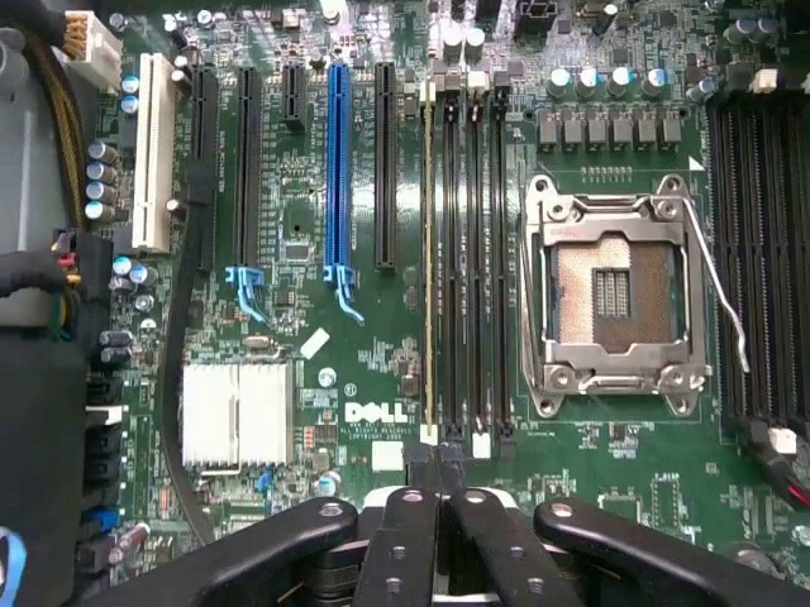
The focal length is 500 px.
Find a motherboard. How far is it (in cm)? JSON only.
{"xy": [453, 201], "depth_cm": 21.5}
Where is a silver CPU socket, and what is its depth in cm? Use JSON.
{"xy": [611, 271], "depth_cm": 20.9}
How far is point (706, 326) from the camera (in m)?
0.206
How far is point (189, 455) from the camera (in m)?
0.206
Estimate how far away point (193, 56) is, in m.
0.226
